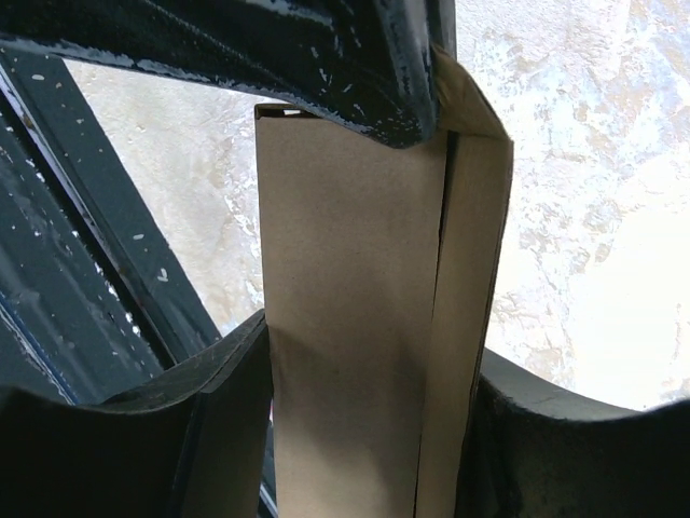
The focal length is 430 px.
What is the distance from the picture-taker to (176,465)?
63 millimetres

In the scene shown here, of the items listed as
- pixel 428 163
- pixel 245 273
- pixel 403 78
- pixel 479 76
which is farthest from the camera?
pixel 245 273

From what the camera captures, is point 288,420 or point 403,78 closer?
point 403,78

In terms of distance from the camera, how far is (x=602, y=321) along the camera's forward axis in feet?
0.74

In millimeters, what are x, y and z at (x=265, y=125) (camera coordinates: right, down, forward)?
(-22, -35, 106)

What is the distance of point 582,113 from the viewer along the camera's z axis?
7.69 inches

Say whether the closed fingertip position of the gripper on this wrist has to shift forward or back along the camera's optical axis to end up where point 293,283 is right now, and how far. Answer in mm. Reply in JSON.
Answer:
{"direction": "back", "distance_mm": 30}

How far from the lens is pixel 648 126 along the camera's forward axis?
0.20 m

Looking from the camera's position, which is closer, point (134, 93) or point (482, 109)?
point (482, 109)

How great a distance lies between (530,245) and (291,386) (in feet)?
0.48

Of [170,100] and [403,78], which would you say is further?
[170,100]

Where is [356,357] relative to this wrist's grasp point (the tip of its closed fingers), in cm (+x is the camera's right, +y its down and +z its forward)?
(0.2, 0.9, -2.7)

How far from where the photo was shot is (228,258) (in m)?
0.23

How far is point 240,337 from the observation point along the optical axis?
0.367ft

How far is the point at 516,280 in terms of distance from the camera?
0.728 ft

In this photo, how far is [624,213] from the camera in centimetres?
20.8

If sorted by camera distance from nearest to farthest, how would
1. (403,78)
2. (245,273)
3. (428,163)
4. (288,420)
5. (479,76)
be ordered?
(403,78)
(428,163)
(288,420)
(479,76)
(245,273)

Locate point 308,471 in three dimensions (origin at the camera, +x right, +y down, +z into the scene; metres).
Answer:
(-0.014, 0.066, 0.136)

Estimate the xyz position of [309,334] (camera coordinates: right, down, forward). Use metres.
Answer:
(-0.013, 0.020, 0.123)

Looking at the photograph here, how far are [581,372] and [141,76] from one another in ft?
0.91

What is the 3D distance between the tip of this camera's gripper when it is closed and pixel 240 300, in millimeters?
103

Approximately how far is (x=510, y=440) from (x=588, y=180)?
0.588ft

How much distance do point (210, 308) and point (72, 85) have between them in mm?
131

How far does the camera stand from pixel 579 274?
219mm

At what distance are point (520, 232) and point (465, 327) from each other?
0.14 m

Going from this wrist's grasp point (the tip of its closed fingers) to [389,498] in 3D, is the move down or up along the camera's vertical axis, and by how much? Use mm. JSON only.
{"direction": "down", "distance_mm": 56}

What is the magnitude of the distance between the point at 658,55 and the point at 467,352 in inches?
7.31
